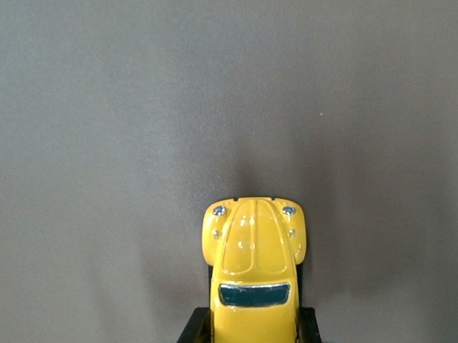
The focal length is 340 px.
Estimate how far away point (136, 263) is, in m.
0.17
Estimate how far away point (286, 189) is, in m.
0.17
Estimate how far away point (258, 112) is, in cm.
16.5
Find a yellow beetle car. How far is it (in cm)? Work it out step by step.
Position in the image: (253, 236)
Edge pixels: (210, 301), (299, 301)
Size in pixels = 299 - 210 = 89 px
Real size: about 3.7 cm
Depth = focal length * real size / size in pixels = 340 * 3.7 / 89 = 14.1 cm
